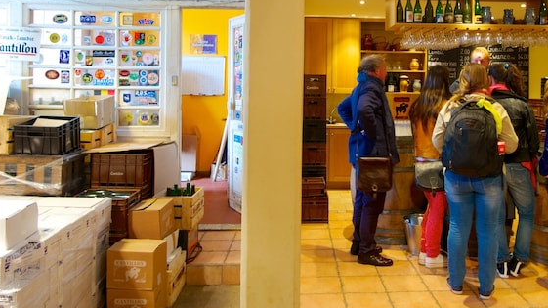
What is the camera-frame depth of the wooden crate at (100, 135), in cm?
465.6
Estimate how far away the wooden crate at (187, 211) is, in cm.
412.1
